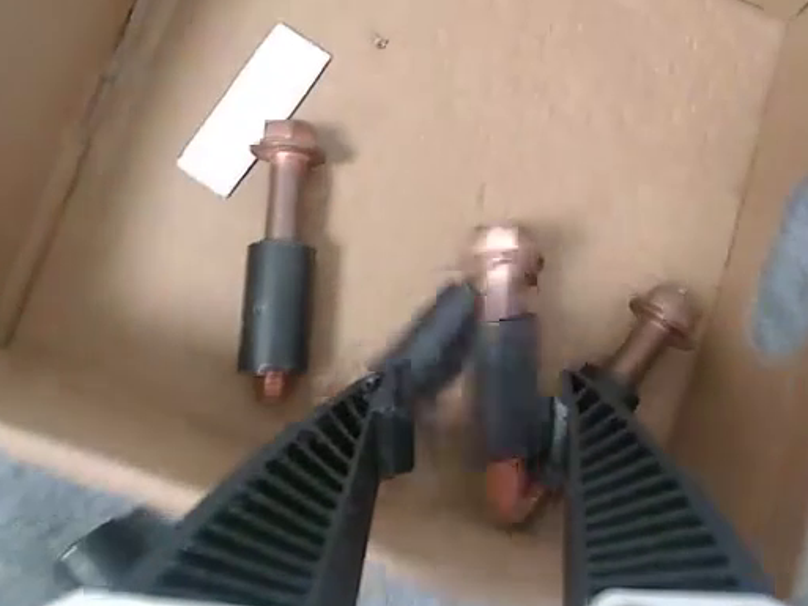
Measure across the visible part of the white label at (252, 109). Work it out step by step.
Real size ~ 5.1 cm
Opposite edges: (200, 181), (305, 39)
Size in pixels = sqrt((305 - 200)**2 + (181 - 39)**2) = 177 px
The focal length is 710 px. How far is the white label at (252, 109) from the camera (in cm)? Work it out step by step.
Depth = focal length * real size / size in pixels = 710 * 5.1 / 177 = 20.5 cm
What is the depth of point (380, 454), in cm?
12.0
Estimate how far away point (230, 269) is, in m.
0.196
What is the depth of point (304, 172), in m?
0.190
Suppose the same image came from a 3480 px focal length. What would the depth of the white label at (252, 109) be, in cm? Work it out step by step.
Depth = focal length * real size / size in pixels = 3480 * 5.1 / 177 = 100.3 cm
